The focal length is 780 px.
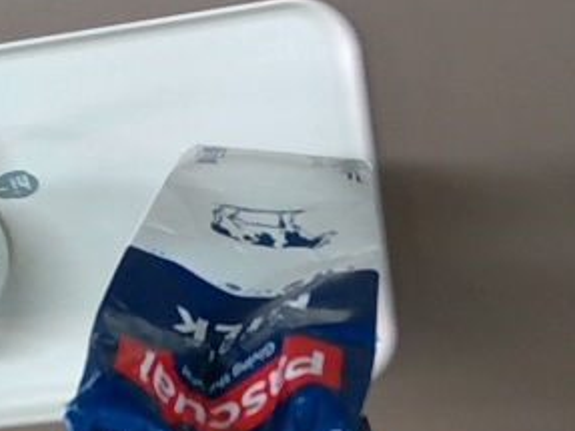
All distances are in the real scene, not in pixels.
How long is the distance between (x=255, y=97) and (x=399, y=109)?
7.9 cm

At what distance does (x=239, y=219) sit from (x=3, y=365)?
29.6cm

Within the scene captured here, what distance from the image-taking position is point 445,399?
46.2cm

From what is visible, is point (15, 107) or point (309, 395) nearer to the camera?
point (309, 395)

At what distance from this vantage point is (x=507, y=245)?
43.8cm

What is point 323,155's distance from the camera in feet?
1.405

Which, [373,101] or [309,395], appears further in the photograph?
[373,101]

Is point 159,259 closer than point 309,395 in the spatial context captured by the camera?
No

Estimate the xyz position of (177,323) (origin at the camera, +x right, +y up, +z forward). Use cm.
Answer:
(-2.5, -2.5, 17.8)

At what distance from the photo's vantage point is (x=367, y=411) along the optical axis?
0.467 metres

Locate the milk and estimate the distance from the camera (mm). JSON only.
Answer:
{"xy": [233, 373], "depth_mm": 161}

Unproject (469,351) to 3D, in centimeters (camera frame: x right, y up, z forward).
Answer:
(10.5, -7.8, 45.4)

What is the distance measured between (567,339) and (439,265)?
0.283 ft

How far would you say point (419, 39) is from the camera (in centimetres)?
41.4

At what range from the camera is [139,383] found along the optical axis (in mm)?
151

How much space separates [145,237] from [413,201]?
0.242 m

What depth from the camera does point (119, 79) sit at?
427mm

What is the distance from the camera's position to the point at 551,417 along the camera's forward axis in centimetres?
46.1
